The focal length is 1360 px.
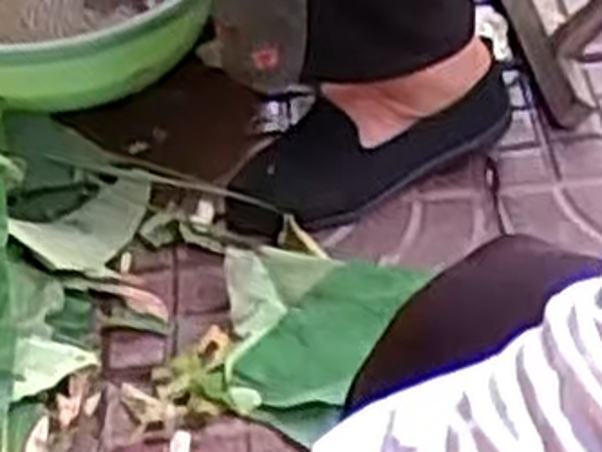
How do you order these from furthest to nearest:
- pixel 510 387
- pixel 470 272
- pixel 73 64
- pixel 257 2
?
1. pixel 73 64
2. pixel 257 2
3. pixel 470 272
4. pixel 510 387

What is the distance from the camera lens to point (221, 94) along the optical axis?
118.8cm

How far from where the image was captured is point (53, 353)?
3.218 ft

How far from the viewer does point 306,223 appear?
3.438 feet

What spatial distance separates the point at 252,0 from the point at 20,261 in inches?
10.82

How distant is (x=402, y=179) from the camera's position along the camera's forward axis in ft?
3.492

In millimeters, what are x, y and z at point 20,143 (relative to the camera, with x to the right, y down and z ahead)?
(-231, -68, 1116)

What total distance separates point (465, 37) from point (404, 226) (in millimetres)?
162

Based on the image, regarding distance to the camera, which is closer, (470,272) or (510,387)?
(510,387)

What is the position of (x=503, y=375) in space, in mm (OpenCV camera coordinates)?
(46, 34, 310)

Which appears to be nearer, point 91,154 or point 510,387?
point 510,387

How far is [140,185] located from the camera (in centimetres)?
109.1

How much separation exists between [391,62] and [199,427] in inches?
11.46

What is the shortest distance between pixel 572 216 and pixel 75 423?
407 mm

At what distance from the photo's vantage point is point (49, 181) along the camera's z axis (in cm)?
109.2

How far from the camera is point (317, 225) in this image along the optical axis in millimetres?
1052

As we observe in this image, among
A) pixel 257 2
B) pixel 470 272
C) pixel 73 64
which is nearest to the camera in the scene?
pixel 470 272

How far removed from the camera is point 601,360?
0.298 m

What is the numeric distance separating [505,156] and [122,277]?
32.2 cm

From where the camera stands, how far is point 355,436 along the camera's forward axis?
0.326 m

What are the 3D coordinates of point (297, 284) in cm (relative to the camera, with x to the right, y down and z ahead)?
(-0.3, 4.3, 98.7)

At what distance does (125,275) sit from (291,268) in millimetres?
142
